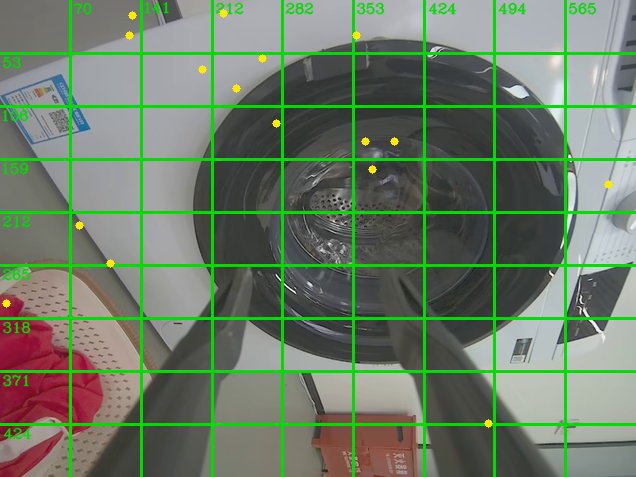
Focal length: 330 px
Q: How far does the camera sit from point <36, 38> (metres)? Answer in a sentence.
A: Point <36, 38> lies at roughly 0.47 meters from the camera.
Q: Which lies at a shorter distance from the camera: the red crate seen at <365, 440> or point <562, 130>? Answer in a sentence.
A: Of the two, the red crate seen at <365, 440> and point <562, 130>, the one nearest the camera is point <562, 130>.
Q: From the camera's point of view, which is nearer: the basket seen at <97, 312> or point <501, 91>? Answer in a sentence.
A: The nearer to the camera, of the basket seen at <97, 312> and point <501, 91>, is point <501, 91>.
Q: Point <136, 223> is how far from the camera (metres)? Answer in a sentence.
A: Measured from the camera, point <136, 223> is 0.51 meters away.
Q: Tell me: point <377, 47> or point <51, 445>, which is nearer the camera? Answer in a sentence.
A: Out of point <377, 47> and point <51, 445>, closest to the camera is point <377, 47>.
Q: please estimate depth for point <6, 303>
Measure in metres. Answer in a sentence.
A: In this image, the depth of point <6, 303> is roughly 0.39 meters.
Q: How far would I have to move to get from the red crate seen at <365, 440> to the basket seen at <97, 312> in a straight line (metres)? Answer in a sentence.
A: Measured in 3D, the distance from the red crate seen at <365, 440> to the basket seen at <97, 312> is 1.41 meters.
